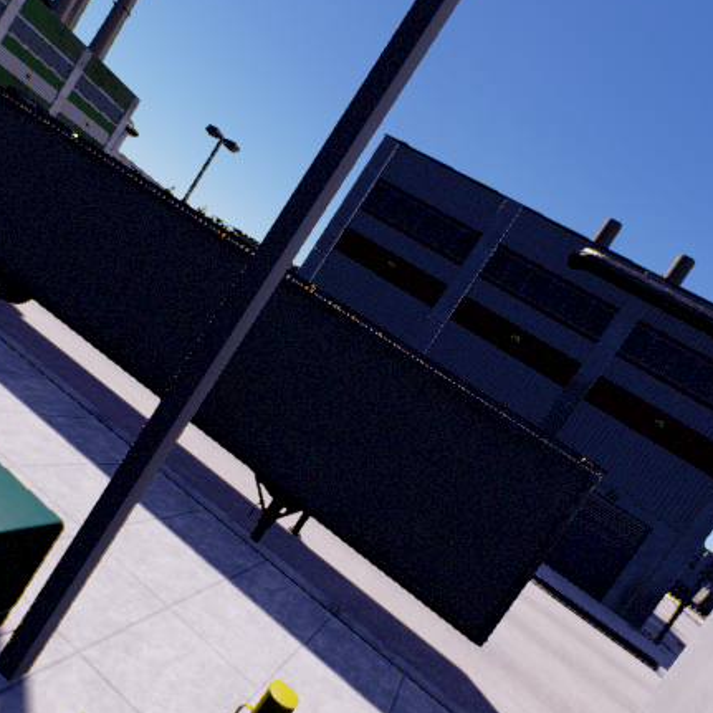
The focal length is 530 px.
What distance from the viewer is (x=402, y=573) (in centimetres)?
714

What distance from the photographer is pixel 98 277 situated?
30.2 ft

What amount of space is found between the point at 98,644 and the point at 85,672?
351 millimetres

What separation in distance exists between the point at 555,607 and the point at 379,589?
11.9m

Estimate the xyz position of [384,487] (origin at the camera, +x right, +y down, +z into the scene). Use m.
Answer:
(0.40, 1.89, 7.41)

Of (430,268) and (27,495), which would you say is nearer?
(27,495)

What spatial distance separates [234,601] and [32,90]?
66.0 m

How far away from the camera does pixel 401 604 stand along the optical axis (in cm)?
993

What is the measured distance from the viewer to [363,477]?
295 inches

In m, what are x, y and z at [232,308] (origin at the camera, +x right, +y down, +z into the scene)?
(-0.82, -0.30, 3.53)

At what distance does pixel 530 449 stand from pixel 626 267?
2271 cm

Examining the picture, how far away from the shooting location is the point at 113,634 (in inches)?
175

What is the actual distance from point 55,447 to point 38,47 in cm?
6325

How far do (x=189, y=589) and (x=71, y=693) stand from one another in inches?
82.9

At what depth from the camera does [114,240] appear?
9.23 meters

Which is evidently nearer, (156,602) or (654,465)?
(156,602)

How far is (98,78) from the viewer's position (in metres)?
61.2

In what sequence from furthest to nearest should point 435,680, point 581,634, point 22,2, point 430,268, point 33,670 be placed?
point 22,2
point 430,268
point 581,634
point 435,680
point 33,670

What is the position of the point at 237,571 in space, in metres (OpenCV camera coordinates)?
(-1.58, 2.88, 6.78)

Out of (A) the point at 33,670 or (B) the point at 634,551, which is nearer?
(A) the point at 33,670

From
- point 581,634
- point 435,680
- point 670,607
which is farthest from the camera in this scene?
point 670,607

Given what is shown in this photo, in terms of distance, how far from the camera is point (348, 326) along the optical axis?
7.95 metres

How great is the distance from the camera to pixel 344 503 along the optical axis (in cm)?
750
